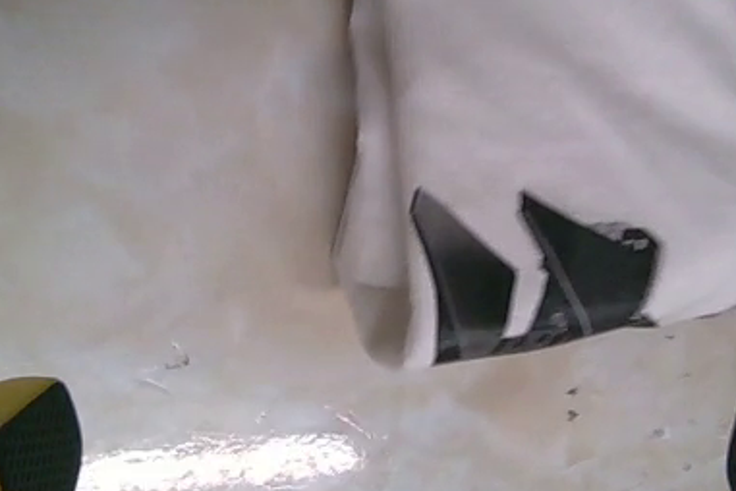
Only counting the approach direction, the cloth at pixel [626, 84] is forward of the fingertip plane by 129 millimetres.
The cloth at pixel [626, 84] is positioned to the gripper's right.
